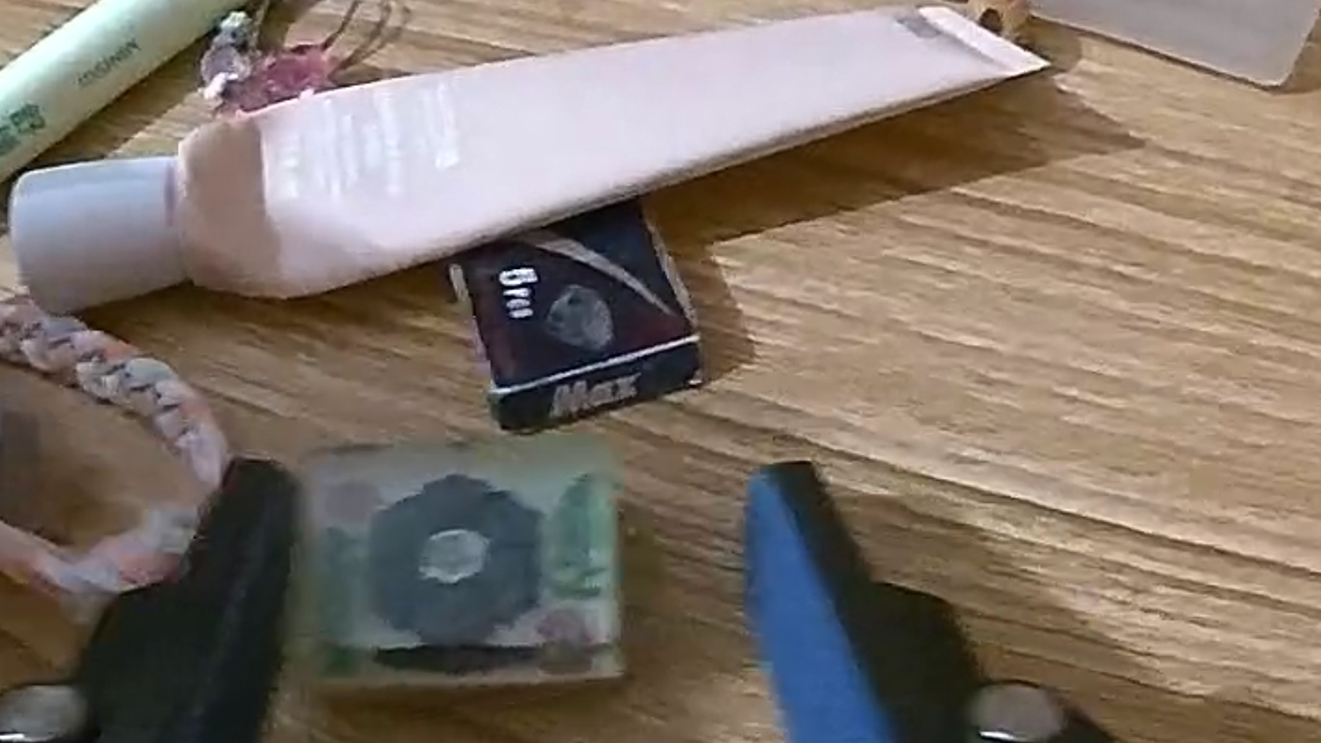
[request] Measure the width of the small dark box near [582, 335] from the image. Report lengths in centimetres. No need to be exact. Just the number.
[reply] 3
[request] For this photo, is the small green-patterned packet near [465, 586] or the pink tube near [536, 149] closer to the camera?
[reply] small green-patterned packet
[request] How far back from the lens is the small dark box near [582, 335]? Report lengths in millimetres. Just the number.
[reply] 141
